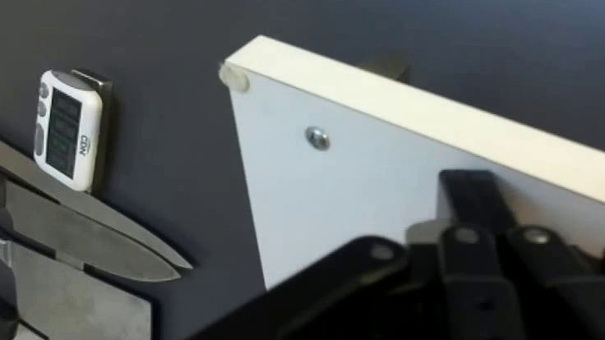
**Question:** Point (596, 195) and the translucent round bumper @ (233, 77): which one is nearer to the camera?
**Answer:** Closer: point (596, 195)

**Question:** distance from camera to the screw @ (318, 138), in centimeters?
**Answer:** The camera is 19 centimeters from the screw @ (318, 138).

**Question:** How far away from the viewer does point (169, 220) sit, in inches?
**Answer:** About 18 inches.

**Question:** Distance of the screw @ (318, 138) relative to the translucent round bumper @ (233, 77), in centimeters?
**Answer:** Estimated: 3 centimeters.

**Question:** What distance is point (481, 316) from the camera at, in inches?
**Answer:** 4 inches, roughly.

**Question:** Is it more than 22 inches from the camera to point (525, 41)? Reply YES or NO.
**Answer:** NO

